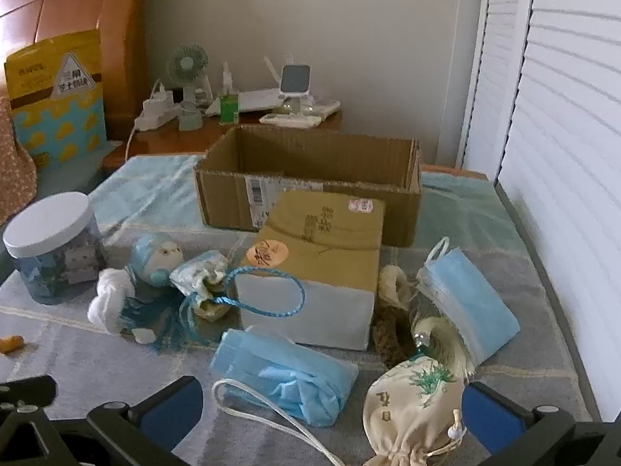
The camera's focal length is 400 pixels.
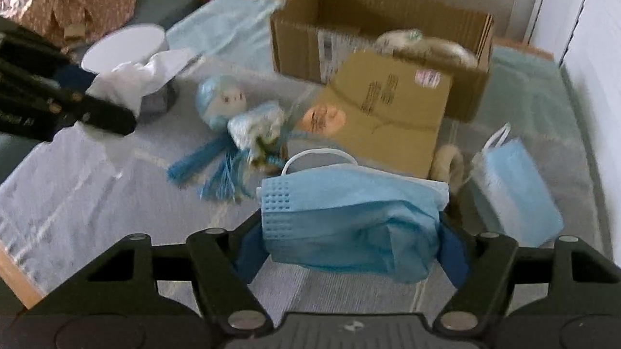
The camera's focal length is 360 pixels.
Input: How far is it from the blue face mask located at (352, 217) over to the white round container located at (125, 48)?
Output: ~31.7 centimeters
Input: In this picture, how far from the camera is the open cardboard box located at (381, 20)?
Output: The camera is 44.7 centimeters from the open cardboard box located at (381, 20).
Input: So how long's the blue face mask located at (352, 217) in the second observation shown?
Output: close to 6.0 centimeters
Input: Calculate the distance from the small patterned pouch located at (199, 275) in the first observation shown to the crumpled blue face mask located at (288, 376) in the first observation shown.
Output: Somewhere around 10.2 centimeters.
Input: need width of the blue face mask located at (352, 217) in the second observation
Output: 3.9 centimeters, roughly.
